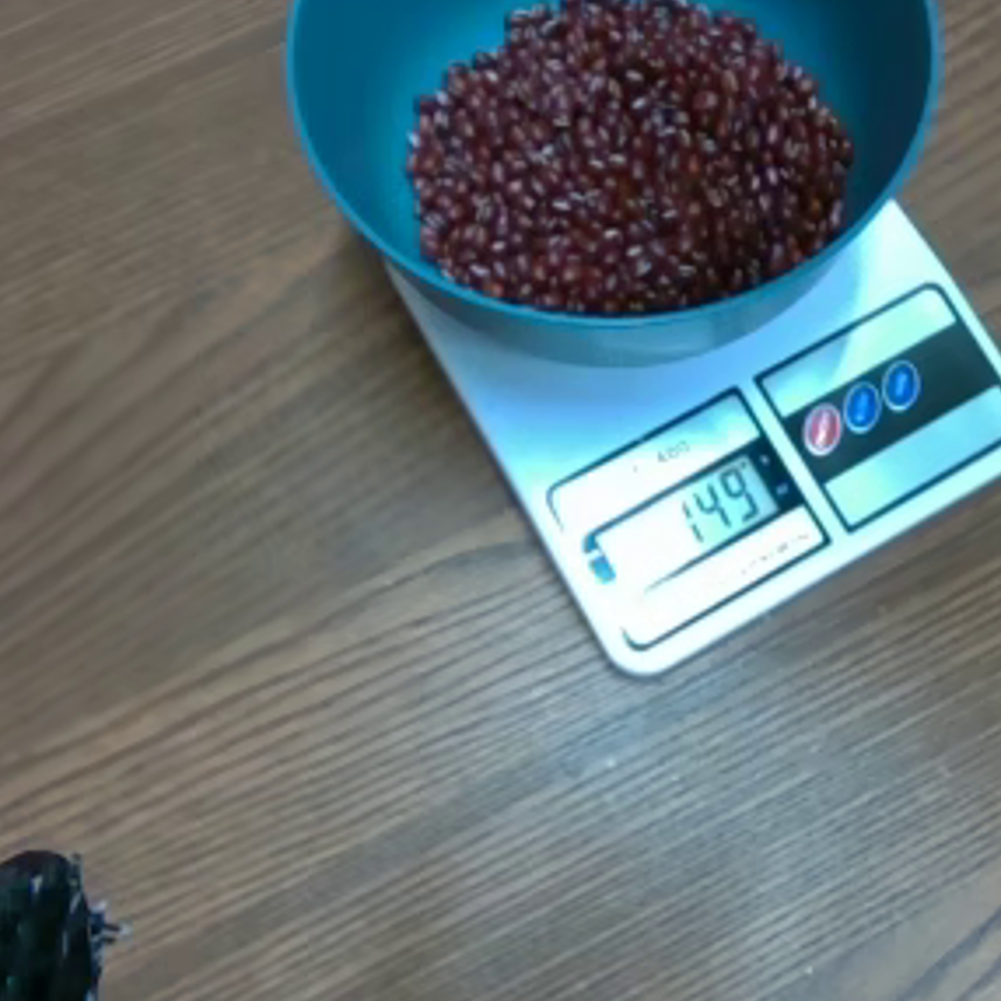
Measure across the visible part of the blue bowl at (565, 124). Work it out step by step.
Physical size ≈ 15.9 cm
Opposite edges: (299, 124), (925, 124)
Size in pixels = 925 - 299 = 626 px
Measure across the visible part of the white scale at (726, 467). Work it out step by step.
Physical size ≈ 15.1 cm
Opposite edges: (513, 485), (928, 251)
Size in pixels = √((928 - 513)² + (485 - 251)²) = 476 px
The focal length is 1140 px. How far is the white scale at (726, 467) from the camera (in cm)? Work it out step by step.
Depth = focal length · physical size / size in pixels = 1140 · 15.1 / 476 = 36.2 cm
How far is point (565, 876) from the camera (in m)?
0.326
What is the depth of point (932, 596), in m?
0.351
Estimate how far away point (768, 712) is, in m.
0.340
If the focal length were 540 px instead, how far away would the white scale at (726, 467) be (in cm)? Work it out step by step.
Depth = focal length · physical size / size in pixels = 540 · 15.1 / 476 = 17.1 cm
